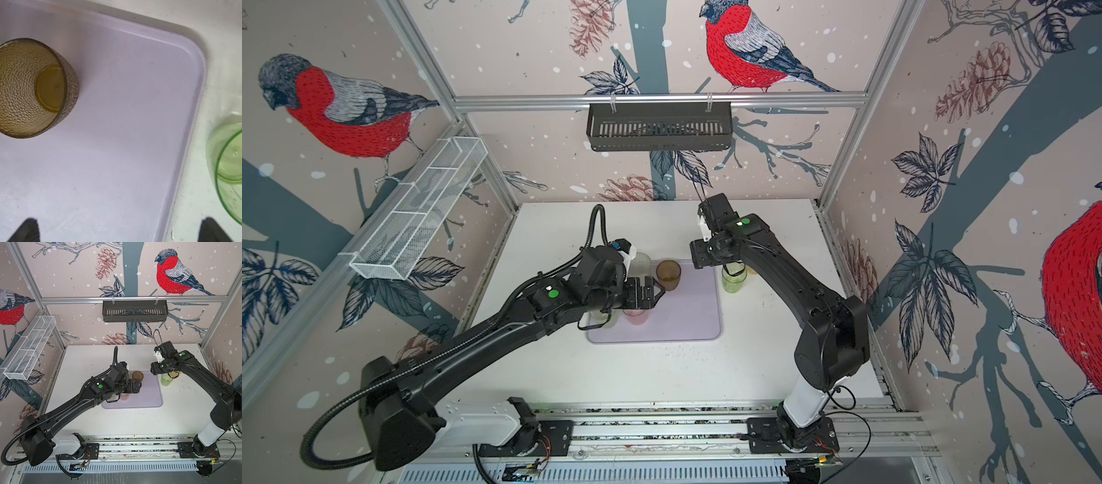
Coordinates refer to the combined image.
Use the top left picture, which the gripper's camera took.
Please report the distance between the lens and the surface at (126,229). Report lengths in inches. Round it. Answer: 11 inches
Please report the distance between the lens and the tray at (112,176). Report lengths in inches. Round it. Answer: 11 inches
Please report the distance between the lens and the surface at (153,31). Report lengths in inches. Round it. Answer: 10 inches
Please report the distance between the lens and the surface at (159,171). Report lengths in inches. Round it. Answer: 11 inches
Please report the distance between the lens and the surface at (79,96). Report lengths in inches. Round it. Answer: 11 inches
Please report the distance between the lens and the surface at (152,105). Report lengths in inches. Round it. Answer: 10 inches
